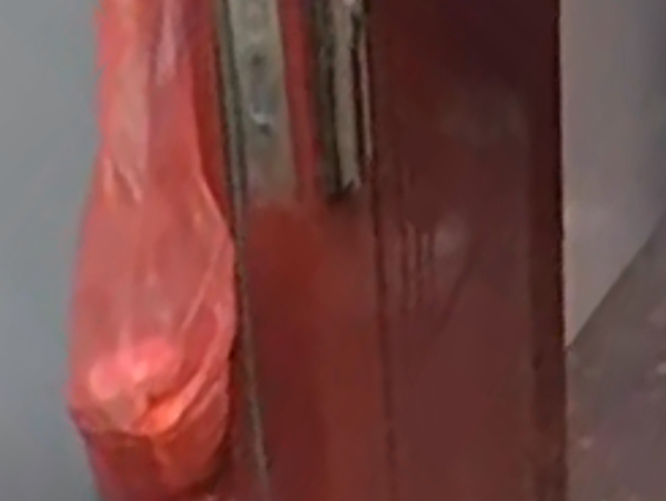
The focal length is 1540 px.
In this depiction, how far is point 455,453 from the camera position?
1.571 meters

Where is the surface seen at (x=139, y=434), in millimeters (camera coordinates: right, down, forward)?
(-87, 83, 713)

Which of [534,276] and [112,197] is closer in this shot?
[112,197]

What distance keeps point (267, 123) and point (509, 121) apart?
0.714 m

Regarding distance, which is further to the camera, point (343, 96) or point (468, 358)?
point (468, 358)

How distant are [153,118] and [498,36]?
71.1cm

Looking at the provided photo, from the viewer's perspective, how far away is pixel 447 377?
152.0 centimetres

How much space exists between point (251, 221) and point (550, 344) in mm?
874

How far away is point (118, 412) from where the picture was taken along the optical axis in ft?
2.349

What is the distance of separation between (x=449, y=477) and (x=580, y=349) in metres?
0.611

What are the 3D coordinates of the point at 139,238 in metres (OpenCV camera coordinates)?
(-0.090, -0.006, 0.729)

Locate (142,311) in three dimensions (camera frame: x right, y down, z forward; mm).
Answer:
(-88, 28, 727)

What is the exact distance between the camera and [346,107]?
77.9cm

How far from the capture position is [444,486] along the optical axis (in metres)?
1.573

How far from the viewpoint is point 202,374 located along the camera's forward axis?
716mm

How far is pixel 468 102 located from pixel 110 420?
0.750m

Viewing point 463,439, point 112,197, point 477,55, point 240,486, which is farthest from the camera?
point 463,439

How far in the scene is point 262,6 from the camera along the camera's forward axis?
71.3cm

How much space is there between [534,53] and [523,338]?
0.292 meters

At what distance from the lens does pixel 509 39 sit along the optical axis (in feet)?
4.559

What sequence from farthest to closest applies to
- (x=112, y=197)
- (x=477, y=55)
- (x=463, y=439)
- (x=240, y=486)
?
(x=463, y=439), (x=477, y=55), (x=240, y=486), (x=112, y=197)

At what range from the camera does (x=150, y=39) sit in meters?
0.724

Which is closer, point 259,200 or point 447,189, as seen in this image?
point 259,200
